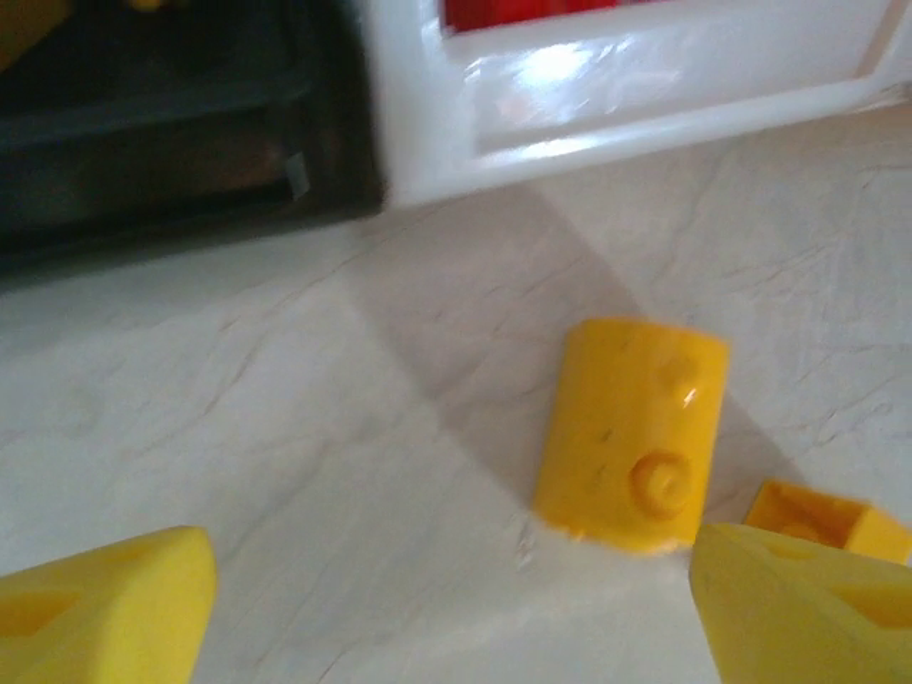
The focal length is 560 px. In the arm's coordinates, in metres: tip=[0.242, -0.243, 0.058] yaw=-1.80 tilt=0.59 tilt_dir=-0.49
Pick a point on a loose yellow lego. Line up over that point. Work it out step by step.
Loose yellow lego: at (634, 435)
Where the gripper would land: (422, 511)
Offset right in the picture ≈ 0.040 m
Offset up in the picture ≈ 0.019 m
Picture right, in the arm's axes = (cos(yaw), sin(yaw)) = (cos(-1.80), sin(-1.80)) = (-0.227, -0.974)
Picture up, in the arm's axes = (-sin(yaw), cos(yaw)) = (0.974, -0.227)
Move = offset right * picture right + offset up * picture up = 0.040 * (-0.227, -0.974) + 0.019 * (0.974, -0.227) = (0.009, -0.043) m
New position = tip + move = (0.242, -0.243) + (0.009, -0.043) = (0.251, -0.286) m
Distance to move = sqrt(0.009^2 + (-0.043)^2) = 0.044 m
Lined up already (within 0.02 m)? 0.044 >= 0.02, so no
